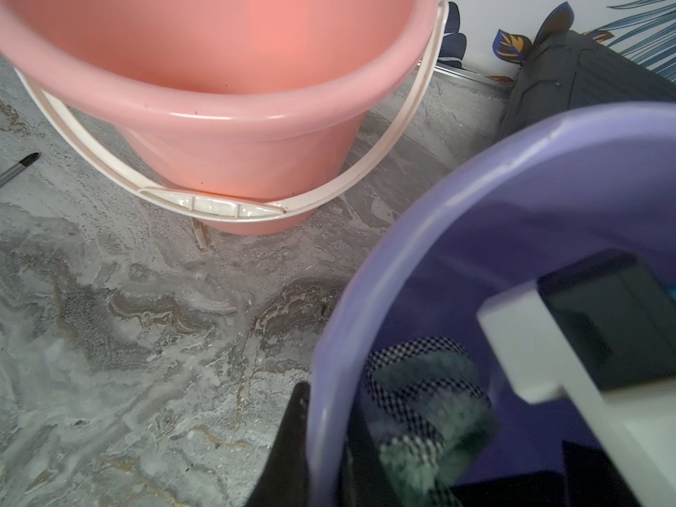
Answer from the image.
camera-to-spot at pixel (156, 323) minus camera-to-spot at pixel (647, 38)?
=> -4.5 inches
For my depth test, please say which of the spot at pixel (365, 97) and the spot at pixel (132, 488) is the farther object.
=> the spot at pixel (132, 488)
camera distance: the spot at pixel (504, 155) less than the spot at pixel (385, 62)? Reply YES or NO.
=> YES
